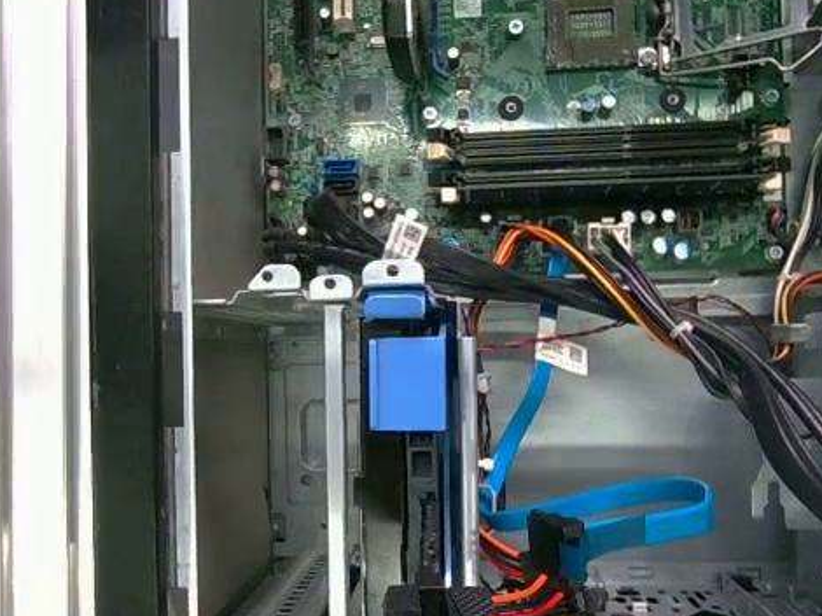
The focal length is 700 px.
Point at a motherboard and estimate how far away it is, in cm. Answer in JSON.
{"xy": [473, 77], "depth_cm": 33.6}
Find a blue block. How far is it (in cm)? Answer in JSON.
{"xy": [406, 366], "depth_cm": 19.7}
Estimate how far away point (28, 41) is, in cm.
38.3
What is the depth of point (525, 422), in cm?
28.2
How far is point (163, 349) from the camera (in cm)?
19.2
